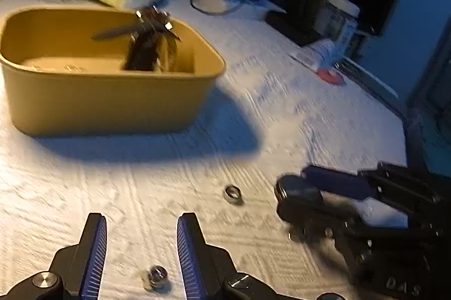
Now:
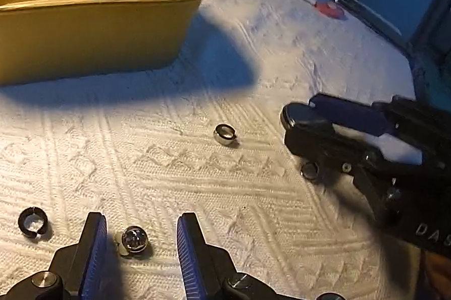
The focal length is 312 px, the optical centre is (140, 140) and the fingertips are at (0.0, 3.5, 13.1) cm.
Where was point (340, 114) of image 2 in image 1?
[328, 183]
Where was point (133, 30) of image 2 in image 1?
[158, 100]
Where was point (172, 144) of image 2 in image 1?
[188, 201]
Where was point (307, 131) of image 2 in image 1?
[296, 202]
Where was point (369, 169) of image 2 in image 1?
[348, 234]
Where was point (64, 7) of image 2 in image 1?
[104, 78]
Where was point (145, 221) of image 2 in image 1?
[165, 262]
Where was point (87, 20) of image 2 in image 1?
[121, 90]
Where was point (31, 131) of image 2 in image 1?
[67, 180]
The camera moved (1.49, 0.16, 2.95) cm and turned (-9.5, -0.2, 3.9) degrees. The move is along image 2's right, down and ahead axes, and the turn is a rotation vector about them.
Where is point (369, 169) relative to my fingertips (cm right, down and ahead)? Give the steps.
Same point in image 1: (348, 234)
Lens distortion: too large to triangulate
Estimated depth ≈ 11.4 cm
Right of the camera ≈ 10.5 cm
Down from the camera ≈ 1.3 cm
Offset = (right, down, depth) − fingertips = (10.5, 1.3, 11.4) − (0.0, 3.5, 13.1) = (10.5, -2.2, -1.7) cm
Between the fingers? no
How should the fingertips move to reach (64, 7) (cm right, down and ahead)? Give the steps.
Same point in image 1: (104, 78)
Lens distortion: too large to triangulate
Estimated depth ≈ 14.0 cm
Right of the camera ≈ -3.8 cm
Down from the camera ≈ -6.5 cm
Offset = (right, down, depth) − fingertips = (-3.8, -6.5, 14.0) − (0.0, 3.5, 13.1) = (-3.8, -10.0, 0.9) cm
Between the fingers? no
